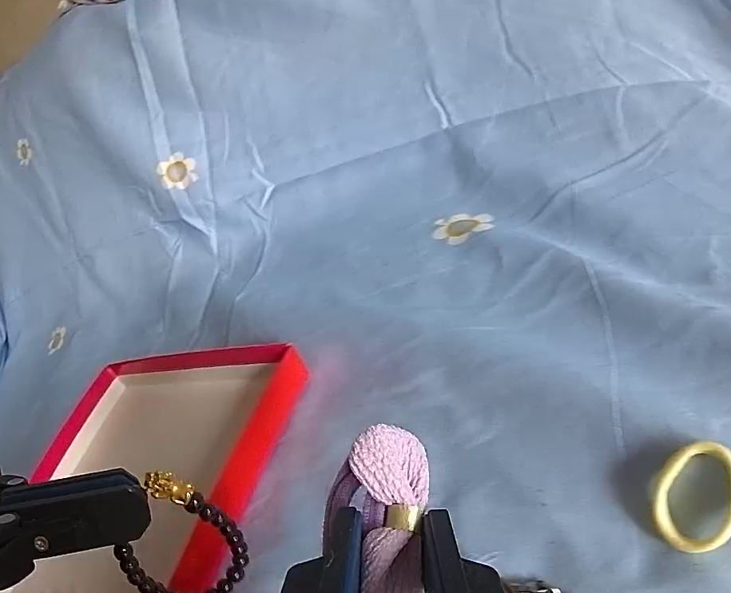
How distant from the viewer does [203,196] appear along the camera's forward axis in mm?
501

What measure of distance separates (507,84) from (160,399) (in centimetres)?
38.6

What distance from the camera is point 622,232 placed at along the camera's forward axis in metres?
0.278

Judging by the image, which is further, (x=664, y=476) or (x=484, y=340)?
(x=484, y=340)

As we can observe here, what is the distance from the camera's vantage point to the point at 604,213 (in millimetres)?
297

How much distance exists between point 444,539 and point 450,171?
0.347 metres

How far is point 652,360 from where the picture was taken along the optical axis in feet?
0.638

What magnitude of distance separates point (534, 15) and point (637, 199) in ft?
0.667

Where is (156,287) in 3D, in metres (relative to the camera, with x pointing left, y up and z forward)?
(0.238, 0.018, 0.529)

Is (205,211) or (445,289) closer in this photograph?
(445,289)

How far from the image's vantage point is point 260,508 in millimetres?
236

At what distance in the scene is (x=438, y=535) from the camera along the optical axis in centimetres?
9.8

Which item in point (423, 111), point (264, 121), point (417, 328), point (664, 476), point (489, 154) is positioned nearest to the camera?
point (664, 476)

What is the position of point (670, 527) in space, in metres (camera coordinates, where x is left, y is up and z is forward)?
(-0.108, -0.076, 0.134)

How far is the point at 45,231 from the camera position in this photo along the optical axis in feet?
2.044

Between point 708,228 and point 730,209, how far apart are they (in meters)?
0.030

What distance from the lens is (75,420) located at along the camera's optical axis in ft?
1.152

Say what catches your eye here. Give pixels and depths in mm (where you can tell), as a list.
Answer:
- yellow hair tie [697,496]
- blue flowered bedsheet [535,127]: 368 mm
- purple hair tie [389,511]
- bracelet [209,565]
- red box [248,454]: 245 mm
